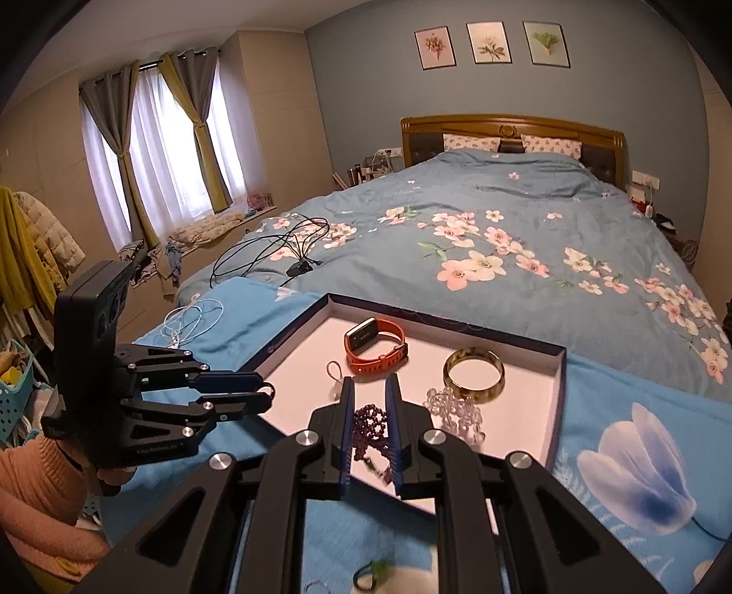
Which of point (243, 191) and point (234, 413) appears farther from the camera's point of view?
point (243, 191)

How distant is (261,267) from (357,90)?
7.684 ft

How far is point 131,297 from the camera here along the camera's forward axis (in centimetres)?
150.7

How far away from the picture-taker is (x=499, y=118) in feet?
4.968

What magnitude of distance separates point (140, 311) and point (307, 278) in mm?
1814

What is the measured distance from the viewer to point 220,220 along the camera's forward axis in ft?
6.631

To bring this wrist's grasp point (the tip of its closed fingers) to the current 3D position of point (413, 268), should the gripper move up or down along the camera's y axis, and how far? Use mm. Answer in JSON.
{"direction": "up", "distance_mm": 131}

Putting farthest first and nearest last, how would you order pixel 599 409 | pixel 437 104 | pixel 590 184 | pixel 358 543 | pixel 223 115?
pixel 223 115, pixel 437 104, pixel 590 184, pixel 599 409, pixel 358 543

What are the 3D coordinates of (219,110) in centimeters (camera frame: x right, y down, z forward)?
(-142.7, -199.2, 187.4)

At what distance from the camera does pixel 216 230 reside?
1.960 metres

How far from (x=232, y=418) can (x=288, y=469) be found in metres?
0.132

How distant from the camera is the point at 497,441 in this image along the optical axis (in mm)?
200

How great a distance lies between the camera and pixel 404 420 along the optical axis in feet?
0.290

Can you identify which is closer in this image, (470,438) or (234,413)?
(234,413)

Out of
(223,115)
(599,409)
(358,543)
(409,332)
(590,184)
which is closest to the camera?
(358,543)

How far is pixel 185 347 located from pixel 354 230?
0.725 meters

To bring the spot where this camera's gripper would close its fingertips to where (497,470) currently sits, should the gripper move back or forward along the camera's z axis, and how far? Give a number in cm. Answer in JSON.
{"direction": "back", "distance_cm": 6.3}

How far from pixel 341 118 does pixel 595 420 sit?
9.934ft

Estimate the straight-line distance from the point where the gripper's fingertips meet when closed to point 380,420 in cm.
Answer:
1.7

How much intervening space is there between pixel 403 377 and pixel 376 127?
2.651m

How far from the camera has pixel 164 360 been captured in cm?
18.4

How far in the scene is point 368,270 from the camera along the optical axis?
1.919 feet

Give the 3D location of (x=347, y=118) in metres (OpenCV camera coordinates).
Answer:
(-0.203, -1.971, 2.283)

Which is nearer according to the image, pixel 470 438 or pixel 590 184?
pixel 470 438

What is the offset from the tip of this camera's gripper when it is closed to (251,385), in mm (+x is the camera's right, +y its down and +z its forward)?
(-96, 19, 81)

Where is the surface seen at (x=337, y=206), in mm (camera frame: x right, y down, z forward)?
(-138, -497, 1198)

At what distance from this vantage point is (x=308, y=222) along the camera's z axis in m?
1.108
